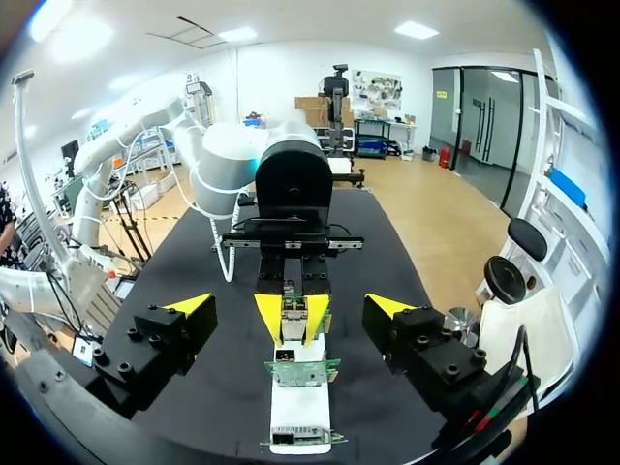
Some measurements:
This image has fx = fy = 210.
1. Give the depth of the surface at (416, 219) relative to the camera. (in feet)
6.1 feet or so.
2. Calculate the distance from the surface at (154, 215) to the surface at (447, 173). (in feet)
roughly 15.7 feet
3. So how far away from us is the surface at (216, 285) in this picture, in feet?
Around 1.3 feet.
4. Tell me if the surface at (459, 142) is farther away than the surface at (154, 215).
Yes
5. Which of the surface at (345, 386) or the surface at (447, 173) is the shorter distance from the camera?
Going with the surface at (345, 386).
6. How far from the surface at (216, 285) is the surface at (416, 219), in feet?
About 6.7 feet, straight-line.
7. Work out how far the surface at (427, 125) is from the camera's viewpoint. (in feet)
11.0 feet or so.
